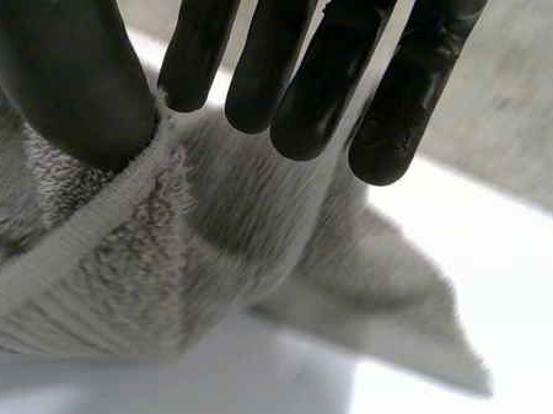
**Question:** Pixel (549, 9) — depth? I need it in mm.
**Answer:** ~598mm

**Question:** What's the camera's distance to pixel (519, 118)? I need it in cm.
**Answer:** ~64.5cm

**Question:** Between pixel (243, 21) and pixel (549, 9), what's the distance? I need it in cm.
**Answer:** ~39.0cm

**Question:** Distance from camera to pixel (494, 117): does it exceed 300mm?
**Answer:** Yes

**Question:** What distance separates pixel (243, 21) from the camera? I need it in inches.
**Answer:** ~27.1in

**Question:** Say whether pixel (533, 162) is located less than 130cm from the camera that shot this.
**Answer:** Yes

